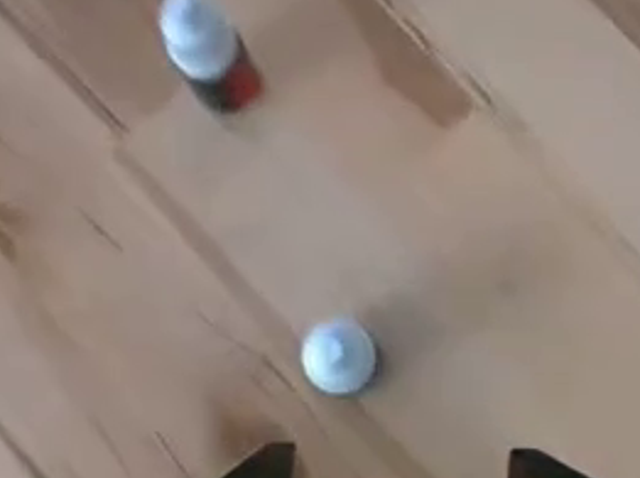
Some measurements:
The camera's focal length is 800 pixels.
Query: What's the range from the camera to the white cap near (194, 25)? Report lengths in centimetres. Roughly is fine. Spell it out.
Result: nineteen centimetres
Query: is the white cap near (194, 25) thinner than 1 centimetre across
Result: no
